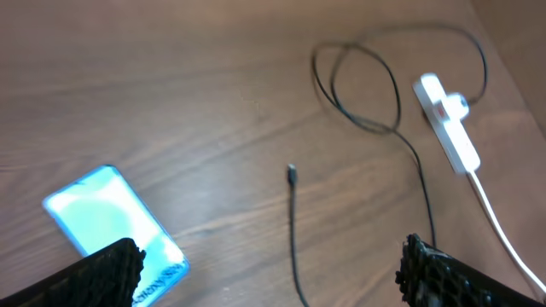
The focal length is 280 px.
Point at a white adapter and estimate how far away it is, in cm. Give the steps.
Position in the image: (446, 109)
Edges: (429, 74), (476, 168)
Apparent size = sqrt((476 - 429)^2 + (168 - 74)^2) = 105 px
True size ≈ 21.4 cm
Distance from the camera = focal length * true size / apparent size = 280 * 21.4 / 105 = 57.1 cm
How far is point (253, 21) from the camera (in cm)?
47.6
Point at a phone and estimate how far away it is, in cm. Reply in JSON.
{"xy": [97, 209], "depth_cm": 30.4}
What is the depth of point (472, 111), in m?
0.646
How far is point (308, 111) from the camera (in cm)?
46.4
